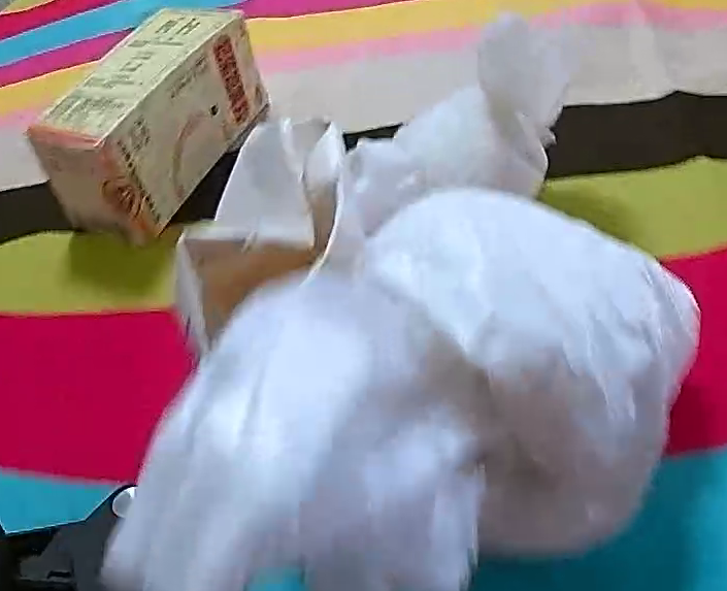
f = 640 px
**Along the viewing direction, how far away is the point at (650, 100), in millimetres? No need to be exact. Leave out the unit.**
229

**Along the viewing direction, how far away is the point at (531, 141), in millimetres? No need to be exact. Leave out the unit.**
181

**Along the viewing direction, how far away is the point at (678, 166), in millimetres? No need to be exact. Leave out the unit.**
202

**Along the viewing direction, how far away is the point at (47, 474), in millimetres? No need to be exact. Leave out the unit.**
181

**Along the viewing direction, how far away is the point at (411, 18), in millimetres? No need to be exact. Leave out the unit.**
319

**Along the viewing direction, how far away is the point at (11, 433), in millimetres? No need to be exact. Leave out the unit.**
196

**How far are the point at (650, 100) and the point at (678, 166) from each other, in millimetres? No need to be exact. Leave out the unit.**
43

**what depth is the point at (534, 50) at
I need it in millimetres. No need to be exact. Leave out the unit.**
177

